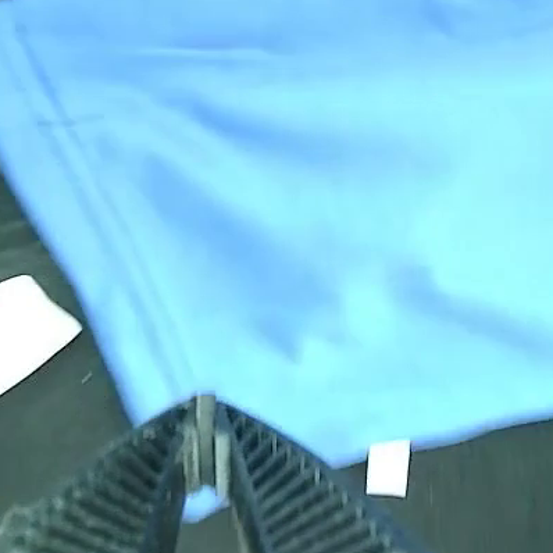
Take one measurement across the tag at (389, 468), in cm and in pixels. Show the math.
Real size ≈ 1.4 cm
Endpoints: (366, 466), (409, 470)
Apparent size = √((409 − 366)² + (470 − 466)²) = 43 px
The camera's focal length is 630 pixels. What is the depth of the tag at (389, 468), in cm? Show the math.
Depth = focal length × real size ÷ apparent size = 630 × 1.4 ÷ 43 = 20.5 cm
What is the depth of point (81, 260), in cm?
19.2
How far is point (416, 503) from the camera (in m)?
0.21
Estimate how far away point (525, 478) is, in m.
0.21
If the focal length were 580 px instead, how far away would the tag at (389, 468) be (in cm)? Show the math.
Depth = focal length × real size ÷ apparent size = 580 × 1.4 ÷ 43 = 18.9 cm
